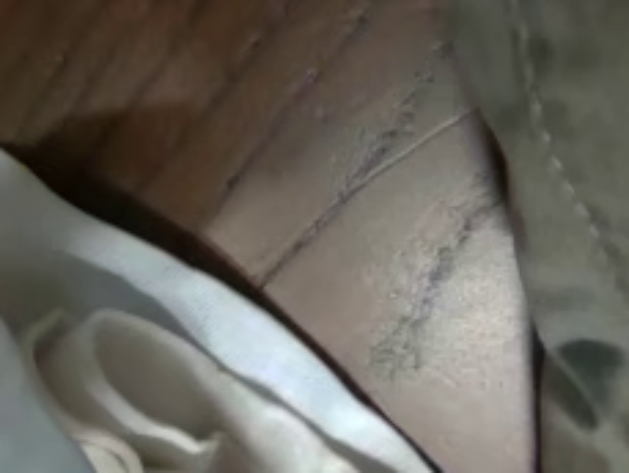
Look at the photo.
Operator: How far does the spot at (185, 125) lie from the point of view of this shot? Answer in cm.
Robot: 11.8 cm
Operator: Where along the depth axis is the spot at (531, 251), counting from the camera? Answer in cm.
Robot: 10.8 cm
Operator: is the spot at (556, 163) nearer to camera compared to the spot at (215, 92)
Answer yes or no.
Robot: Yes
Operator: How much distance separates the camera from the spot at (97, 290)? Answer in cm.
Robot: 12.8 cm
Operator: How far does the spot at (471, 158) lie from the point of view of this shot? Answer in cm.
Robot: 12.1 cm
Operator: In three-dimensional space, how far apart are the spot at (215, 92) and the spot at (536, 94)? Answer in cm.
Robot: 4.3 cm
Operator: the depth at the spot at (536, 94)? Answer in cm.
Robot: 8.8 cm
